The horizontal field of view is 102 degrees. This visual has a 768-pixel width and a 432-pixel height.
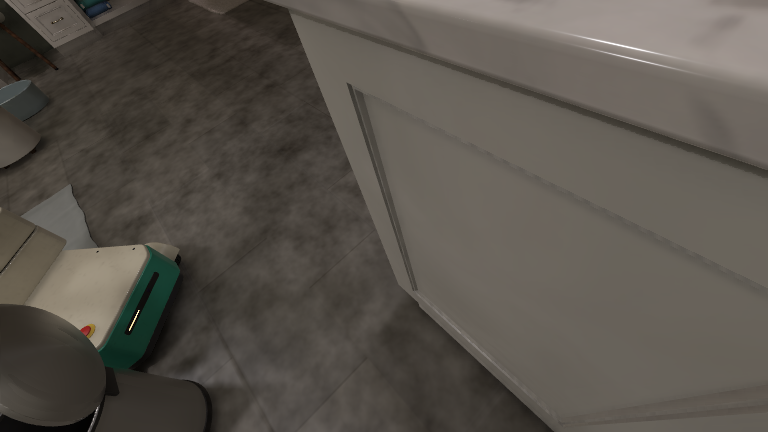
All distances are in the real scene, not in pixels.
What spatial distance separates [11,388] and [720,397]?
82.1cm

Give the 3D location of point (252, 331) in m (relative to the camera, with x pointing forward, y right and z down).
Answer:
(1.004, -0.425, 0.373)

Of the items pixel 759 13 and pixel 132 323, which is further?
pixel 132 323

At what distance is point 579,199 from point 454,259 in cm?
26.7

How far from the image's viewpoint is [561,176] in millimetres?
197

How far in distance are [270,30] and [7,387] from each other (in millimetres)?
2554

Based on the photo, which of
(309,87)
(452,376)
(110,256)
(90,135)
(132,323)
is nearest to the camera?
(452,376)

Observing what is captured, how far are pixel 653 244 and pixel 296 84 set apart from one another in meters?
1.95

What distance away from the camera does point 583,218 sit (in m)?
0.22

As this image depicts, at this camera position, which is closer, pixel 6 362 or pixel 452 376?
pixel 6 362

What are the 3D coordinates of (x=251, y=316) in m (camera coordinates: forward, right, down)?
(1.035, -0.441, 0.334)

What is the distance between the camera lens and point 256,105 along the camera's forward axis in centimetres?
178.7

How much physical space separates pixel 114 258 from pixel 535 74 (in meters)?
1.29

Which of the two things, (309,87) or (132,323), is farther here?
(309,87)

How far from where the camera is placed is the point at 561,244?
255 millimetres

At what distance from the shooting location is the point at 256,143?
157.9 cm

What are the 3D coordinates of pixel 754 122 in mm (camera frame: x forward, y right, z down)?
(100, 120, -30)

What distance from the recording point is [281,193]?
1.34 meters

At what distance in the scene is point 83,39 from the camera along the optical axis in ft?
9.76

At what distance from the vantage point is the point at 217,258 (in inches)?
47.40

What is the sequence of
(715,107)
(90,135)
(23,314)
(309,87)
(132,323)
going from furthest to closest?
(90,135) → (309,87) → (132,323) → (23,314) → (715,107)

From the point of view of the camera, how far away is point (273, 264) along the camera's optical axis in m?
1.14

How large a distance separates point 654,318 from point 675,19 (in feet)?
0.69
